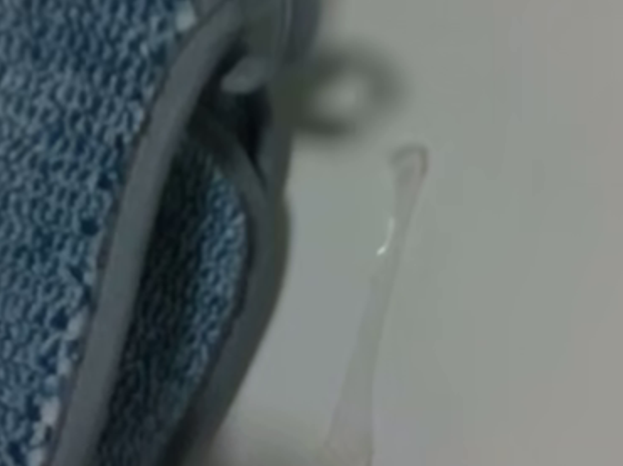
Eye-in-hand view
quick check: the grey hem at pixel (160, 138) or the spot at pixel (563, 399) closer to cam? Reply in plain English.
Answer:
That's the grey hem at pixel (160, 138).
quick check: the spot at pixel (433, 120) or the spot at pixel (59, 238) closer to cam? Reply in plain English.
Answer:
That's the spot at pixel (59, 238).
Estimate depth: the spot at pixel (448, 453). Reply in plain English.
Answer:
It's roughly 20cm from the lens.
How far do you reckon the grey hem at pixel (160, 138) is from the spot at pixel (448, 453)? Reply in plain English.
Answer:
Around 8cm, point to point.
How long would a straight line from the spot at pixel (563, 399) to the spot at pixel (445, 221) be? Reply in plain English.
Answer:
Just about 4cm.
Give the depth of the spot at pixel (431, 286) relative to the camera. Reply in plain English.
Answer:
20cm or so.
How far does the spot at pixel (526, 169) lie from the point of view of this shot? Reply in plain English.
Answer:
It's roughly 20cm from the lens.
